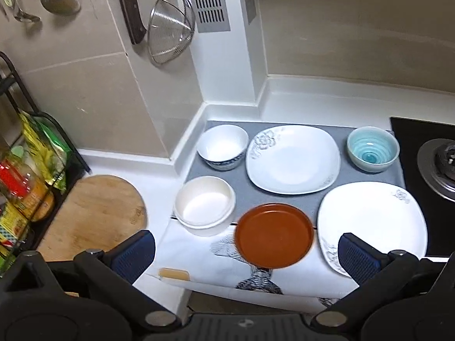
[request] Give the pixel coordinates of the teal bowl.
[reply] 373,148
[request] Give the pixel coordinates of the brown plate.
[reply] 274,236
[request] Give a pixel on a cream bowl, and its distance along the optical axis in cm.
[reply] 204,205, 62cm
